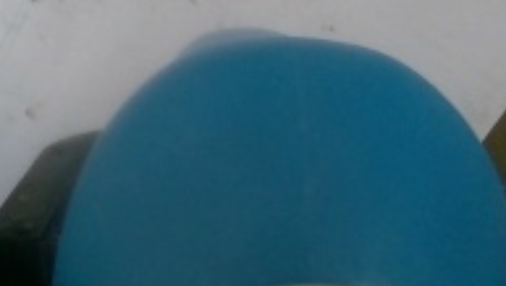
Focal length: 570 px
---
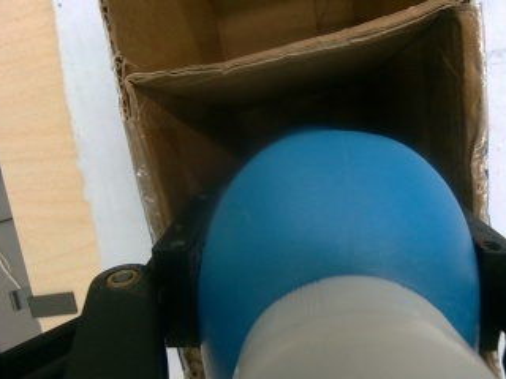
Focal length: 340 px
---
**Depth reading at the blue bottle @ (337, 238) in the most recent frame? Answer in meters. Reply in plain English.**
0.067 meters.

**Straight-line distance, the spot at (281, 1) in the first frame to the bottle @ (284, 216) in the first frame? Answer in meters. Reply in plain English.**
Somewhere around 0.304 meters.

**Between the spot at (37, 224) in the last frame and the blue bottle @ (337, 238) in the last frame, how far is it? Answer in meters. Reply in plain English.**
I get 0.334 meters.

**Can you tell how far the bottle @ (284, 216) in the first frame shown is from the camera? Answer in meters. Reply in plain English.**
The camera is 0.069 meters from the bottle @ (284, 216) in the first frame shown.

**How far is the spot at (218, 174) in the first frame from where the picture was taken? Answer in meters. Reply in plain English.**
Looks like 0.072 meters.

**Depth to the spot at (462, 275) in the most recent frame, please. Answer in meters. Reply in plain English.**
Roughly 0.069 meters.

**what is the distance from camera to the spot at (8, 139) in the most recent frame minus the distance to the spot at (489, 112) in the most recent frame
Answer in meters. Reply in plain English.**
It's 0.089 meters farther away.

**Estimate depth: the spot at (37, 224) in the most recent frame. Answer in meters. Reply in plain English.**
It's about 0.325 meters away.

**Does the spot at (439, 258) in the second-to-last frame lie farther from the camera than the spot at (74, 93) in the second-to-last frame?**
no

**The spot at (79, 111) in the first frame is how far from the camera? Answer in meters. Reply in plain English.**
That's 0.365 meters.

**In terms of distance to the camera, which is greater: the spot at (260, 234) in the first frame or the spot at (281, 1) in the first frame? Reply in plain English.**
The spot at (281, 1) in the first frame, it's more distant.

